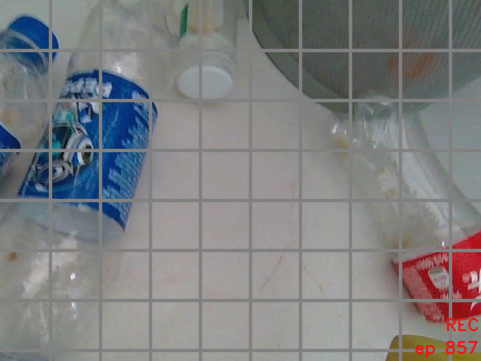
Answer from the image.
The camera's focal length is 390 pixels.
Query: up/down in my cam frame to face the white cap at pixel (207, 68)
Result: Up
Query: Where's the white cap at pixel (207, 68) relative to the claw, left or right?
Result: Right
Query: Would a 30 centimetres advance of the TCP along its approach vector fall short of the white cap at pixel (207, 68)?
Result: No
